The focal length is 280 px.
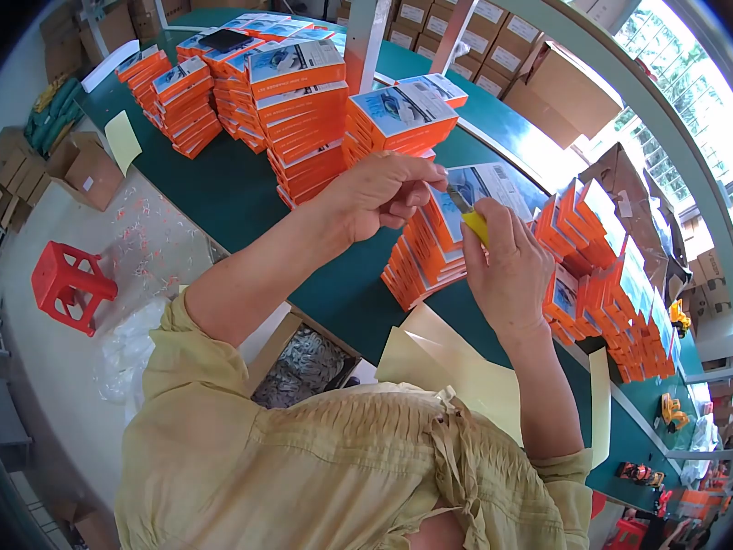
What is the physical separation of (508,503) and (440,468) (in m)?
0.075

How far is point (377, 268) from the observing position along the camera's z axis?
0.594 metres

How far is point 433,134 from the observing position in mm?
359

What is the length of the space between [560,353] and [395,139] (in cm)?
68.5

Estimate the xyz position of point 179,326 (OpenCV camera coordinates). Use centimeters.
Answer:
(-17.4, 4.5, 21.5)

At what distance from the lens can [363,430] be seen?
0.206 meters

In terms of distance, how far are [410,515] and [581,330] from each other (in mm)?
644

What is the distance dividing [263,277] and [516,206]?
0.294 meters

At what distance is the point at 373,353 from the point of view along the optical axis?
0.556 meters

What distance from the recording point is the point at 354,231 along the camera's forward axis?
23.4cm

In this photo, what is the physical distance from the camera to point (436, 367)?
1.820ft

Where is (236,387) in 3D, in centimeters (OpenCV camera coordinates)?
(-10.9, 9.2, 20.3)

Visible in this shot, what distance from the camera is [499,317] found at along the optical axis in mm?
224

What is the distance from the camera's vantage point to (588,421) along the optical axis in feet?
1.852

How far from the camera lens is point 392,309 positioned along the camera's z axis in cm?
57.2

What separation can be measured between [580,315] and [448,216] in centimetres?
49.4

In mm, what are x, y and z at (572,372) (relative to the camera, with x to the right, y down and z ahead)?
(576, 267, 594)

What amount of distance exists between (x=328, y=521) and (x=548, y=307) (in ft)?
1.975
